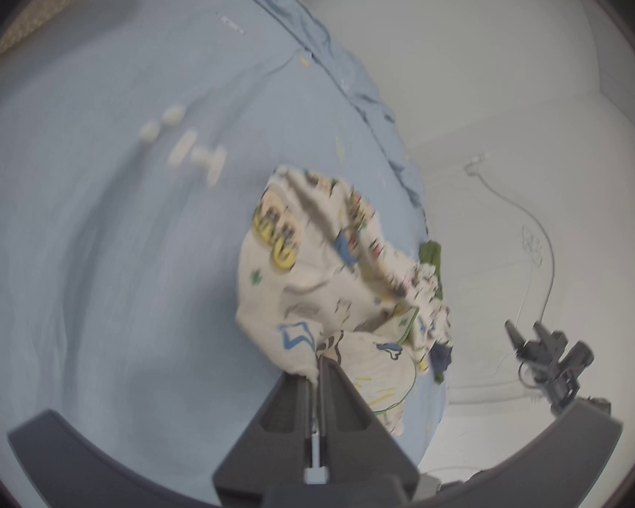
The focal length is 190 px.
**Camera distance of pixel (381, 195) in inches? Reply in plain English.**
Depth: 15.0 inches.

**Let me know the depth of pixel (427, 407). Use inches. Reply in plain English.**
Roughly 14.5 inches.

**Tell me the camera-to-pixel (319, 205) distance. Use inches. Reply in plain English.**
Pixel (319, 205) sits about 5.0 inches away.

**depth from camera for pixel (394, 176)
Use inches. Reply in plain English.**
The depth is 24.5 inches.

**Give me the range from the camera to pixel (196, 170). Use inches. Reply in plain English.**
3.4 inches or so.

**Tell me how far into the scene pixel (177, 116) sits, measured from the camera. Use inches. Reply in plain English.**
About 3.1 inches.

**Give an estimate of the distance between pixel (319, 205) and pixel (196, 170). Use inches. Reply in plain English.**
Approximately 3.0 inches.

